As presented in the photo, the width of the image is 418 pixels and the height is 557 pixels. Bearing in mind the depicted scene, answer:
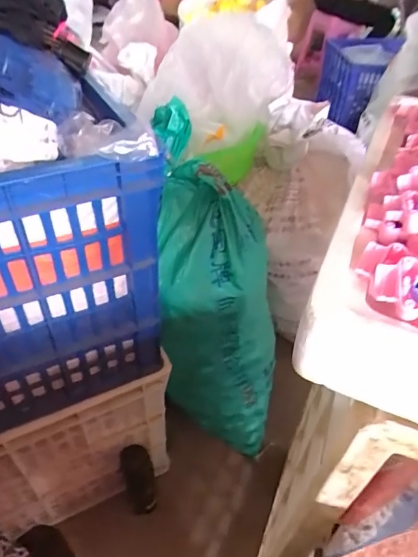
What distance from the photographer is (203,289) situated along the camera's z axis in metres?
0.767

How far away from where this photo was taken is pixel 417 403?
237 mm

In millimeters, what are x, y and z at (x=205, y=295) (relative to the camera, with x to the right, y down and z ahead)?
(-7, 31, 771)

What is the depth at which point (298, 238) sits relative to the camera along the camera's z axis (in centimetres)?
95.9

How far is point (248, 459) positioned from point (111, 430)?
411 millimetres

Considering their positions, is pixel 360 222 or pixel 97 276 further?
pixel 97 276

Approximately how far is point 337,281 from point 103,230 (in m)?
0.353

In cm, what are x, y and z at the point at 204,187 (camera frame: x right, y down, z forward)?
(-0.8, -15.8, 72.9)

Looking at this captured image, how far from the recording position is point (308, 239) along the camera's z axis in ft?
3.118

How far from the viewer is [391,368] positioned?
0.774ft

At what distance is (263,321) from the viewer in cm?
95.2

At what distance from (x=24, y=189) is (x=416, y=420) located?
1.322 feet

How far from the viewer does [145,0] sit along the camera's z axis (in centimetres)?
143.6

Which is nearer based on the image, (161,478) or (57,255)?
(57,255)

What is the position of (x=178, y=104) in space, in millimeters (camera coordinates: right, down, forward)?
(-51, -290, 704)

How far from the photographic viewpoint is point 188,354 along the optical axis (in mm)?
885

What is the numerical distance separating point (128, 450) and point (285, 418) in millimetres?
617

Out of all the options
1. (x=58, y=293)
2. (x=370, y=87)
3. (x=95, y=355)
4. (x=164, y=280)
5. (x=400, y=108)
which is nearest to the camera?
(x=400, y=108)

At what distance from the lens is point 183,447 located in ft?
3.507

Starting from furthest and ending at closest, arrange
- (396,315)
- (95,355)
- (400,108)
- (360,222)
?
1. (95,355)
2. (400,108)
3. (360,222)
4. (396,315)

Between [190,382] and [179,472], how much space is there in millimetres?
260

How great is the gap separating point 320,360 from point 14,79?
0.516m

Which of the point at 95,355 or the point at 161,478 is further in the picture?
the point at 161,478
